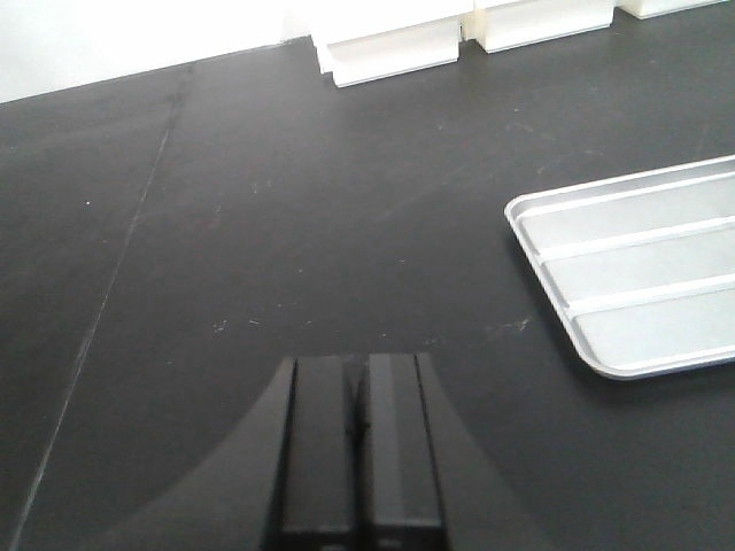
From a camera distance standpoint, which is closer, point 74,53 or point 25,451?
point 25,451

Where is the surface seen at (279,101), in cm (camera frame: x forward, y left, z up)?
(58.9, 8.1, 15.7)

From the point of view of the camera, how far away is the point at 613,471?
0.728 ft

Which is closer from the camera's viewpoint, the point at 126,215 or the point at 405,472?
the point at 405,472

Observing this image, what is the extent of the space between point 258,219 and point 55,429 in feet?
0.614

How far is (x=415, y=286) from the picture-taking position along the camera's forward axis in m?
0.326

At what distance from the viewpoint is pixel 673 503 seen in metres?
0.208

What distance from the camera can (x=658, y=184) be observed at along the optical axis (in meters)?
0.351

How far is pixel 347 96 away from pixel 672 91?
284mm

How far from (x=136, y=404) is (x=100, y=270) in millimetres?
142

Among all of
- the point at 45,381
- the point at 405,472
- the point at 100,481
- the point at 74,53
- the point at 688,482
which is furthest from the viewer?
the point at 74,53

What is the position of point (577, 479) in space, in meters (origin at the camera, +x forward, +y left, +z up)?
(0.222, -0.085, -0.089)

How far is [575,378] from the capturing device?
0.258 metres

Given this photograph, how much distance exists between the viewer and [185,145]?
0.548m

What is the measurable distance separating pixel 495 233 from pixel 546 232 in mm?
29

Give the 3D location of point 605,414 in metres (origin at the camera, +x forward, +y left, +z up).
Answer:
(0.241, -0.105, -0.069)

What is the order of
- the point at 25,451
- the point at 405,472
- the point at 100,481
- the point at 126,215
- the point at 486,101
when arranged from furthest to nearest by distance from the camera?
the point at 486,101
the point at 126,215
the point at 25,451
the point at 100,481
the point at 405,472

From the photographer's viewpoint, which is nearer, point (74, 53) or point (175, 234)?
point (175, 234)

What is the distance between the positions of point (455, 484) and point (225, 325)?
0.271m

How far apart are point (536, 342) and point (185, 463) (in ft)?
0.579

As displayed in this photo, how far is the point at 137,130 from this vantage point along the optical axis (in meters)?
0.602

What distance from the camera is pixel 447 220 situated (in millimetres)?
369

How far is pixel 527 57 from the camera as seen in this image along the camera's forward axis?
0.552 metres
